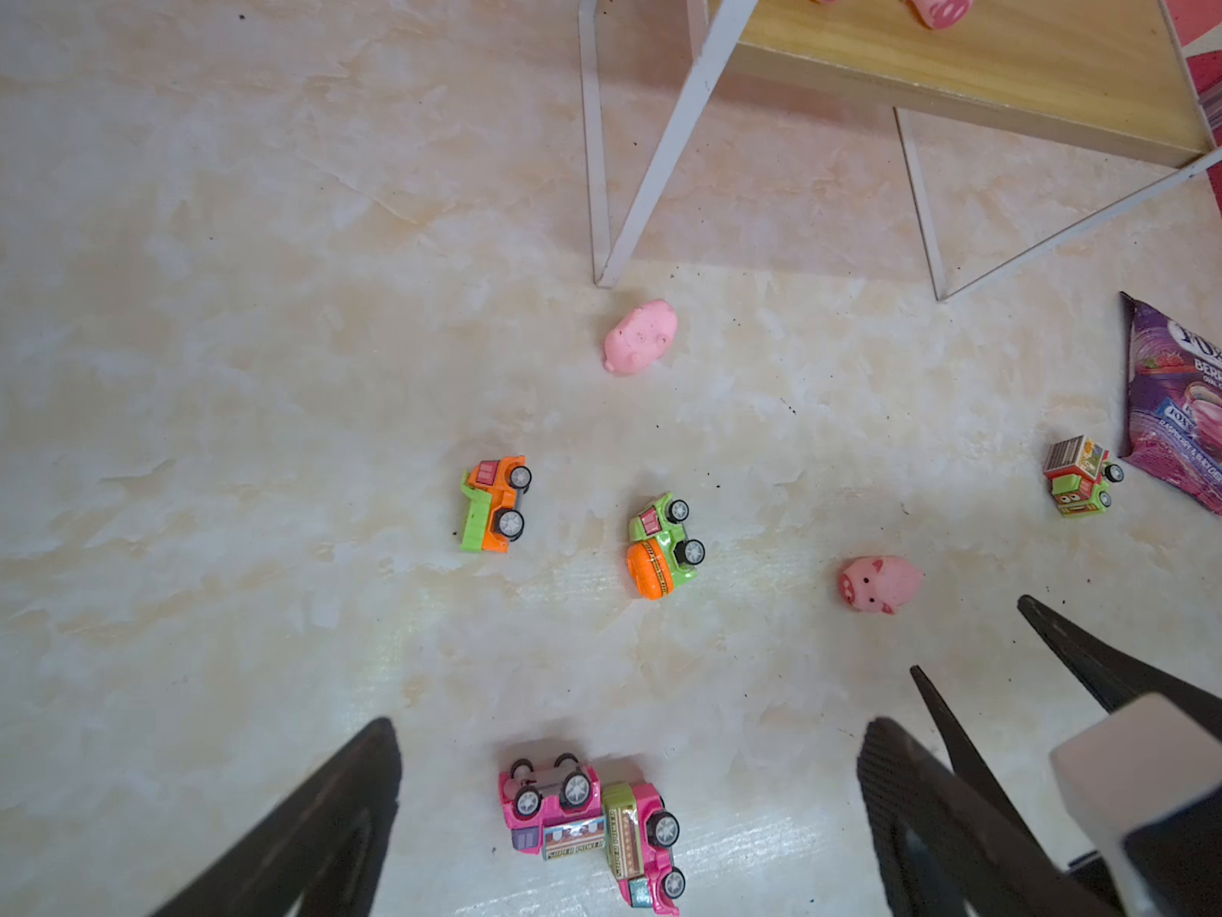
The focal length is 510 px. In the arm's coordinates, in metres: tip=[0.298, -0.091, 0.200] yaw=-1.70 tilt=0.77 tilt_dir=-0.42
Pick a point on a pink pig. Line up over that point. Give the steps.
Pink pig: at (876, 584)
Where the gripper would land: (532, 650)
Error right in the picture ≈ 0.203 m
Error up in the picture ≈ 0.030 m
Picture right, in the arm's axes = (cos(yaw), sin(yaw)) = (cos(-1.70), sin(-1.70)) = (-0.129, -0.992)
Picture up, in the arm's axes = (-sin(yaw), cos(yaw)) = (0.992, -0.129)
Move = error right * picture right + error up * picture up = 0.203 * (-0.129, -0.992) + 0.030 * (0.992, -0.129) = (0.004, -0.205) m
New position = tip + move = (0.298, -0.091) + (0.004, -0.205) = (0.302, -0.296) m
Length of the move = sqrt(0.004^2 + (-0.205)^2) = 0.205 m
Lined up before moving (within 0.02 m)? 0.205 >= 0.02, so no
